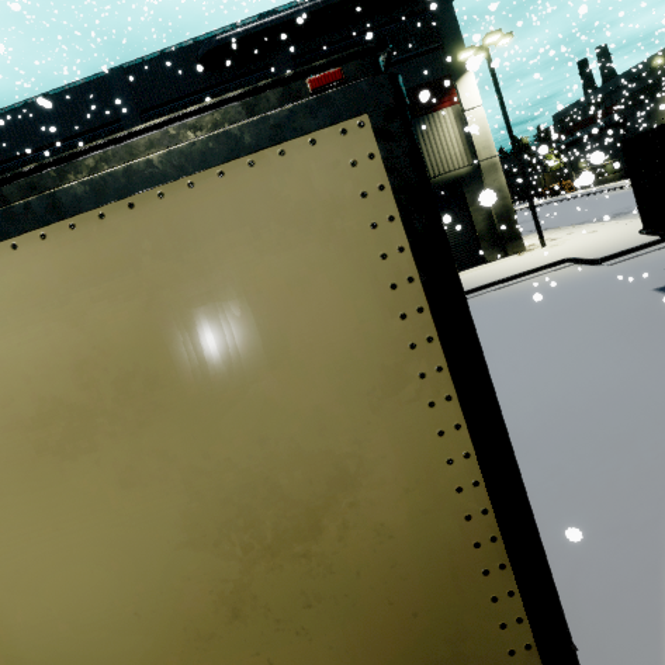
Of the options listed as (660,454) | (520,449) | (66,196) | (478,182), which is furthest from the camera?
(478,182)

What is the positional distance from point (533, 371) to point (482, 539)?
757 cm

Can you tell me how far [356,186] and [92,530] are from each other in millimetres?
1721

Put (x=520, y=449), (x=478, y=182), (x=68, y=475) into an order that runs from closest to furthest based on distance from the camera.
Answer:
1. (x=68, y=475)
2. (x=520, y=449)
3. (x=478, y=182)

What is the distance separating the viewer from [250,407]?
5.83 feet

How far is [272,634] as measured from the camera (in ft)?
6.40

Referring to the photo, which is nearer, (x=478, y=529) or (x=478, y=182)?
(x=478, y=529)

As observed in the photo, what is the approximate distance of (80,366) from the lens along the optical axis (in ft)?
5.69

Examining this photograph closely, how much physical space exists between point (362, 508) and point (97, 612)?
117 cm

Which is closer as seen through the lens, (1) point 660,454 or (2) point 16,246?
(2) point 16,246

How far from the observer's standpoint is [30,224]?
1.62m

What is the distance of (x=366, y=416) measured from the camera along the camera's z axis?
179 cm

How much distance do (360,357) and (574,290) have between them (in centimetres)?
1369

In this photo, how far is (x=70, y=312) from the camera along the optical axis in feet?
5.57

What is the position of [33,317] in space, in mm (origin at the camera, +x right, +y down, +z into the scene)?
(-1161, -65, 1697)

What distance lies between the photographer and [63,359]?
173 cm

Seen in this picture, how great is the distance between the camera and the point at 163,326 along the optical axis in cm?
171

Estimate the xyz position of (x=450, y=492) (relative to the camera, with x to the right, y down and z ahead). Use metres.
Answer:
(0.46, 0.62, 1.85)

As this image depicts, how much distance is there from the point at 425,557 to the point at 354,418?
2.08 ft

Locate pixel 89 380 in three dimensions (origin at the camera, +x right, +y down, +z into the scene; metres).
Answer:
(-0.95, 0.18, 1.75)

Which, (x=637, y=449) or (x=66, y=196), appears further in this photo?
(x=637, y=449)

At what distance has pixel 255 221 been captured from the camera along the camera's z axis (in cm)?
165

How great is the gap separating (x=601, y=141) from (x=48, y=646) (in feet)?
218
